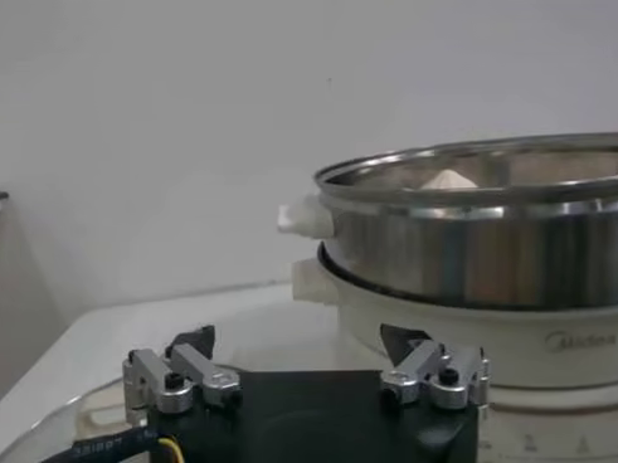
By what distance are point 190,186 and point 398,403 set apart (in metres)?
0.568

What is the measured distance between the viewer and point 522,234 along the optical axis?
233mm

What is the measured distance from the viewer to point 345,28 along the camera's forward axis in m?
0.625

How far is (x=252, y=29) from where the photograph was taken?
60.6cm

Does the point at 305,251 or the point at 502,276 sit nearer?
the point at 502,276

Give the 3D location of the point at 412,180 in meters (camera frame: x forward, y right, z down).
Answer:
(0.465, 0.112, -0.056)

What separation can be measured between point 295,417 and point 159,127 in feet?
1.896

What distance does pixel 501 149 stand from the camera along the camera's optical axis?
1.509 feet

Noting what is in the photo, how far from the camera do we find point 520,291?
0.241m

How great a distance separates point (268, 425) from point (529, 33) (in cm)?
73.5

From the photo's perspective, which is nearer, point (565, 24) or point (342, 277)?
point (342, 277)

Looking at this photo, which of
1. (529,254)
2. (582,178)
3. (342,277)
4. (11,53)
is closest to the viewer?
(529,254)

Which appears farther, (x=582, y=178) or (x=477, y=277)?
(x=582, y=178)

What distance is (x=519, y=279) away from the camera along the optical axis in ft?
0.787

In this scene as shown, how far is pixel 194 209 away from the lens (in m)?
0.665

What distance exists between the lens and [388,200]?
0.266 metres

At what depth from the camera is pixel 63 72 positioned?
1.911 feet

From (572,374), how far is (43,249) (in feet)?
2.335

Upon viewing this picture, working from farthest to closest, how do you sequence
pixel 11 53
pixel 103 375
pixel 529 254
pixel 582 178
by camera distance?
pixel 11 53 → pixel 103 375 → pixel 582 178 → pixel 529 254

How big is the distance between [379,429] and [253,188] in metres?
0.562

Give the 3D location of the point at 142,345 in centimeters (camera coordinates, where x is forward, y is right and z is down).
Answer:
(54.4, -22.7, 15.5)

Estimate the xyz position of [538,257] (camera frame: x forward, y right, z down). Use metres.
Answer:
(0.234, 0.124, 0.014)

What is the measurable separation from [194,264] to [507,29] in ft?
2.035
